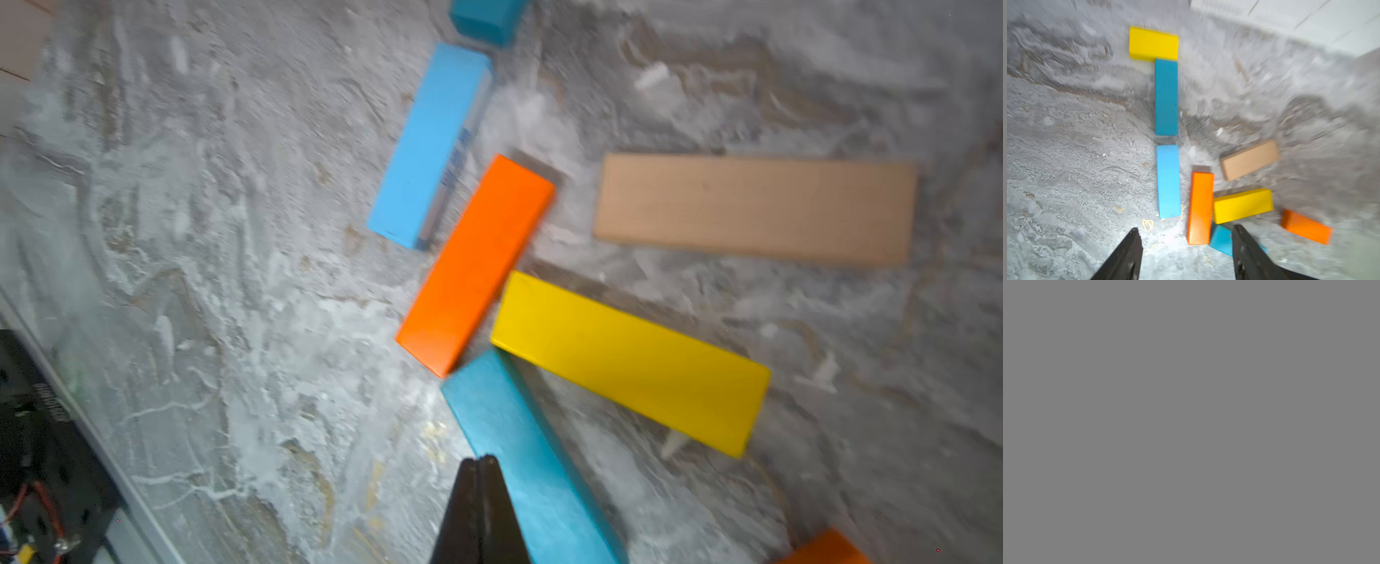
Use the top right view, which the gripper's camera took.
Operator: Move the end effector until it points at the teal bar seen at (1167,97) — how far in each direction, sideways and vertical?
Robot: left 25 millimetres, up 48 millimetres
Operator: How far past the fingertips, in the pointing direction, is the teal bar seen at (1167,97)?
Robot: ~135 millimetres
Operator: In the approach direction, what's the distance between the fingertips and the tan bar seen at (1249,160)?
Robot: ~126 millimetres
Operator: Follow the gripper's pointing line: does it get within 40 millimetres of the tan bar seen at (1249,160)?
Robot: no
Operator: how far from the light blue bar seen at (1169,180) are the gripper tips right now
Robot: ~104 millimetres
